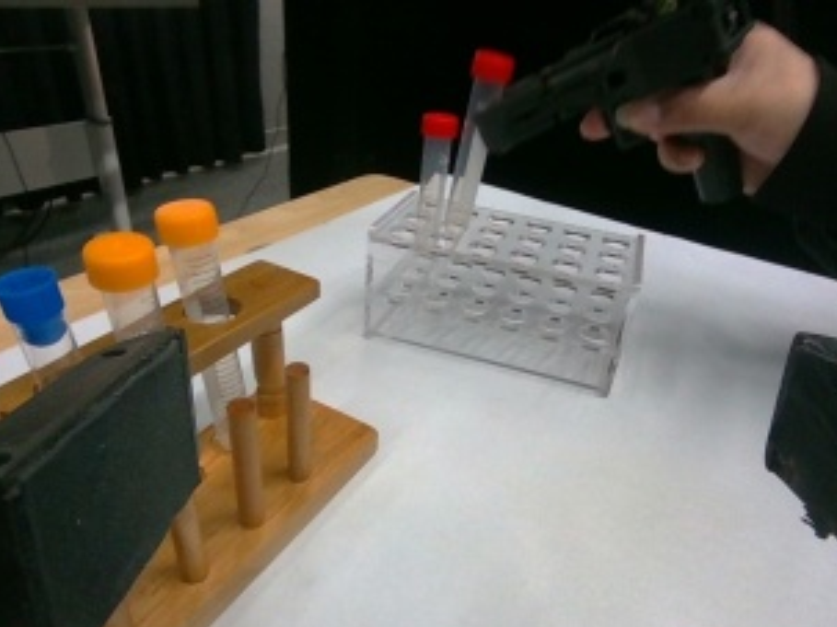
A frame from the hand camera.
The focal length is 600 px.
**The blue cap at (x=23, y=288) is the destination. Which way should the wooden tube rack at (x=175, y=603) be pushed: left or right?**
left

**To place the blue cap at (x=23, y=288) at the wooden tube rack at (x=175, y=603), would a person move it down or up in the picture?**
down

